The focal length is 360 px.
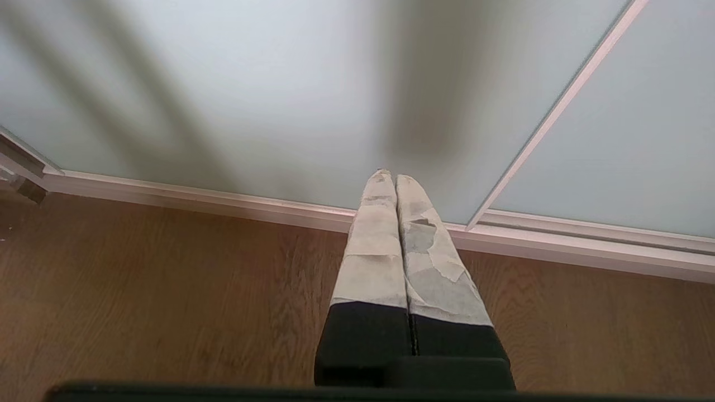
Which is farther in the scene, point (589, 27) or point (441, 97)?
point (441, 97)

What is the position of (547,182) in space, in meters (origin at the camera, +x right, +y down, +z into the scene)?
(0.269, -0.024, 0.512)

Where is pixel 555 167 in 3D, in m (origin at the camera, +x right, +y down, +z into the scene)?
(0.263, -0.042, 0.479)

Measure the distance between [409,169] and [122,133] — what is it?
1.525 feet

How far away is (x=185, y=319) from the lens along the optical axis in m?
0.697

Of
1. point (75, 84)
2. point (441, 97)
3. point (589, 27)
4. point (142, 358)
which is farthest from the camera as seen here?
point (142, 358)

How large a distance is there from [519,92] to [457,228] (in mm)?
362

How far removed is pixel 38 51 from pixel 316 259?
0.536 m

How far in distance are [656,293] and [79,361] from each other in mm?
1152

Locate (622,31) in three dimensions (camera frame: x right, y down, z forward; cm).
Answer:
(21.9, -13.9, 29.7)

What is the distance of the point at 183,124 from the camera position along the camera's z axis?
53.1cm

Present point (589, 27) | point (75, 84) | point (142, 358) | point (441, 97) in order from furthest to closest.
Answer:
point (142, 358) > point (75, 84) > point (441, 97) > point (589, 27)

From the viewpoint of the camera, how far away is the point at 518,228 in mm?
665

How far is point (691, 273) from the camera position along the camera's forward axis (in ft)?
2.426

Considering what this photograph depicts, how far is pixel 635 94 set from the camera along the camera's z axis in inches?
13.95

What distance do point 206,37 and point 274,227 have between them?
1.548ft

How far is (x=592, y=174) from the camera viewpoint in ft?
1.579

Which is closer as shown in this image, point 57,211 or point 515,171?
point 515,171

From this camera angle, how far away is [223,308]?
2.328ft

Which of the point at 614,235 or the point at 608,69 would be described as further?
the point at 614,235

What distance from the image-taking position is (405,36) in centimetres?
33.4

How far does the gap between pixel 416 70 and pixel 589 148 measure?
0.241 meters

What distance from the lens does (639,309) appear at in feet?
2.423
